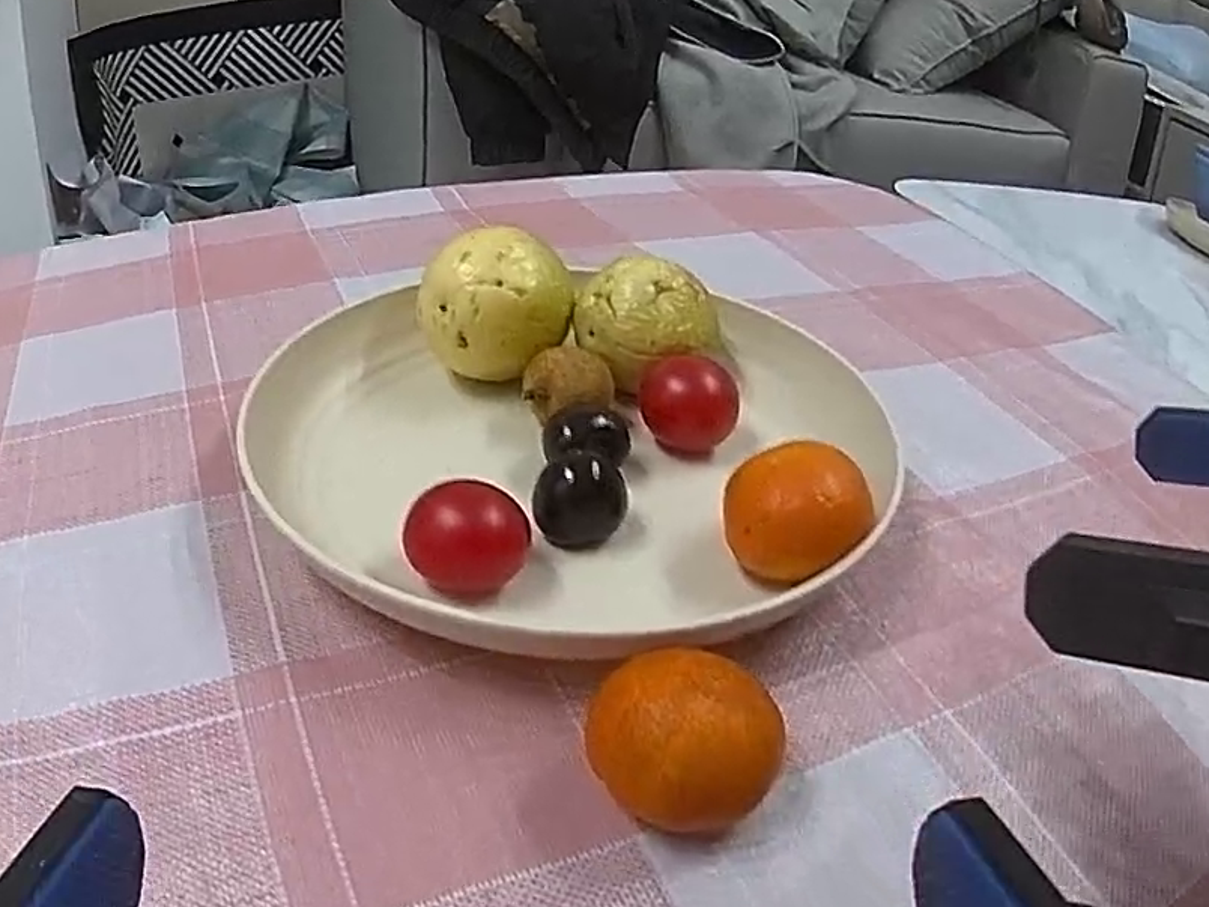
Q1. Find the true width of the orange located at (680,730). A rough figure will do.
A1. Around 40 millimeters, I'd say.

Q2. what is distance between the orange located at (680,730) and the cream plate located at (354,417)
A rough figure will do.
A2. Around 174 millimeters.

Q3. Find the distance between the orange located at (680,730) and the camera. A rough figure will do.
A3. That's 170 millimeters.

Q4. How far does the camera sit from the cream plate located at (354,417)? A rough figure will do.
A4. I'd say 302 millimeters.

